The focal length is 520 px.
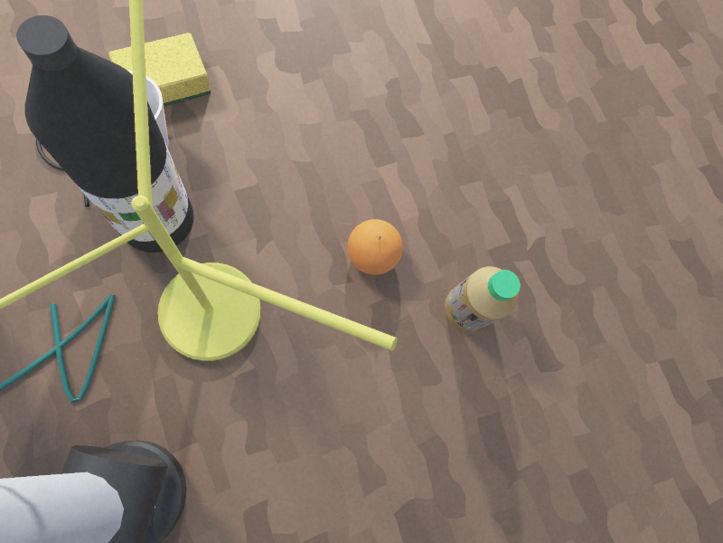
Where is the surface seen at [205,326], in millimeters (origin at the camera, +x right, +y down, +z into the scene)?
(-175, 61, 588)

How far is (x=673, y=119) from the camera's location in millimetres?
781

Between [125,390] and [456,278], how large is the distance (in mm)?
407

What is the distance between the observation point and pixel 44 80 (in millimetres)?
354

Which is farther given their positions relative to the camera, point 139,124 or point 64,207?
point 64,207

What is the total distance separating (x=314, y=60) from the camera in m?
0.722

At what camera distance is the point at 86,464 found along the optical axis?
430mm

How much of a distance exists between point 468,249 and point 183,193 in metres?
0.353

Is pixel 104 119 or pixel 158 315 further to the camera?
pixel 158 315

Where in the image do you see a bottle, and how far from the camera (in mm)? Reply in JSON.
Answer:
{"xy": [483, 299], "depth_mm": 557}

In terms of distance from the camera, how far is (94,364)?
1.867ft

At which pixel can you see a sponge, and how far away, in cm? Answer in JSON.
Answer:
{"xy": [171, 68], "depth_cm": 64.1}

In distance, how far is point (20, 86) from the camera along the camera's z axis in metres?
0.651

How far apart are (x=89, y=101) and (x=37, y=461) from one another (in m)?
0.385

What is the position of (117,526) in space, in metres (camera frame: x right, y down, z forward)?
(-0.196, 0.204, 0.421)

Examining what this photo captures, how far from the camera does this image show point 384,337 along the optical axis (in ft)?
1.118

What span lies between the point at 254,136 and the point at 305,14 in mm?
208

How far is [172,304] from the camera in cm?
59.0
